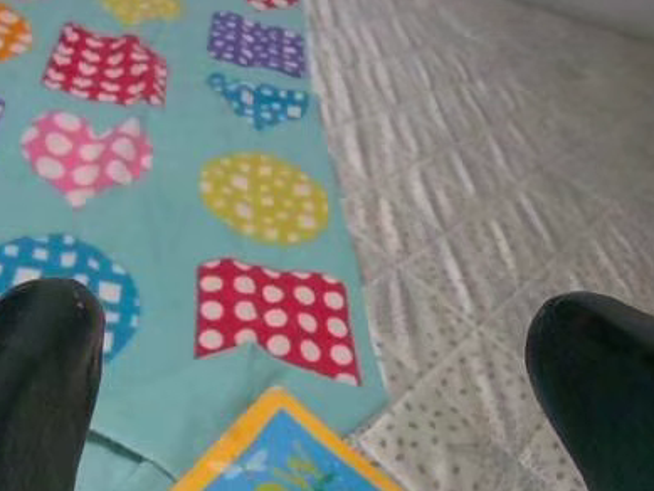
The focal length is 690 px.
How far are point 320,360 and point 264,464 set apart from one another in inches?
4.51

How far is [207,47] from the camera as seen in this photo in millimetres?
824

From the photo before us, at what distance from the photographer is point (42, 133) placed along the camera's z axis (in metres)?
0.601

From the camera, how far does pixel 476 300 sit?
2.150ft

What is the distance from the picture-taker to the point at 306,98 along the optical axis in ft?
2.695

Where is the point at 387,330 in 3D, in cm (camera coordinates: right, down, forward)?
(5.1, 7.3, 58.1)

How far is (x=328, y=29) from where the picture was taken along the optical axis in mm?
993

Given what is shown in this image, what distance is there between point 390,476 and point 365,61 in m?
0.638

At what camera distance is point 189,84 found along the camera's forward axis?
747 millimetres

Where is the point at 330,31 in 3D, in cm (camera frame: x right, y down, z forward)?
(0.4, -30.4, 99.0)

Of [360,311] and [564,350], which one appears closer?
[564,350]

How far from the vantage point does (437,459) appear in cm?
50.2

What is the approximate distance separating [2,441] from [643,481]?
0.226 ft

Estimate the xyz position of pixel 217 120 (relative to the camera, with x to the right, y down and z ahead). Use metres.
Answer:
(-0.114, -0.130, 0.715)

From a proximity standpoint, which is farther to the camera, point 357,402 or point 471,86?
point 471,86

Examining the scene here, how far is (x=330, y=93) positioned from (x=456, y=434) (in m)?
0.475

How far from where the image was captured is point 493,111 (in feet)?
3.247

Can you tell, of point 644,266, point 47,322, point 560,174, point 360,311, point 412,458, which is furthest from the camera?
point 560,174

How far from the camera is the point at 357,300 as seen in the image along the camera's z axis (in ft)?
1.941

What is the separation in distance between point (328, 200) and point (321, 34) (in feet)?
1.267

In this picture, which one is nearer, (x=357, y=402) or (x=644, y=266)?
(x=357, y=402)

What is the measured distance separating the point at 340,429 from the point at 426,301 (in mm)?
184

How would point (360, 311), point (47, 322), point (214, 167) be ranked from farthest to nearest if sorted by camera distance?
point (214, 167) > point (360, 311) > point (47, 322)
